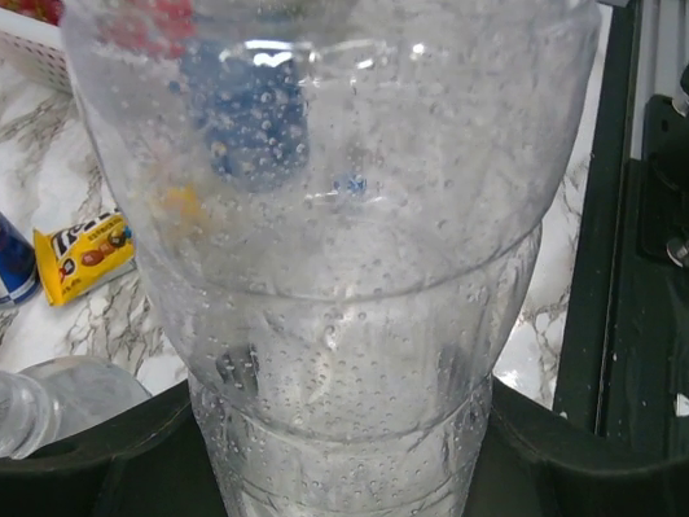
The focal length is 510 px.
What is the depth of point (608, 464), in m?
0.064
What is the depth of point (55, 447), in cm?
7.7
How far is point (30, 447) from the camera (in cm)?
14.2
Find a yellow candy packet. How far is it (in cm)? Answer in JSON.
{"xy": [82, 249], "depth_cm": 34.8}
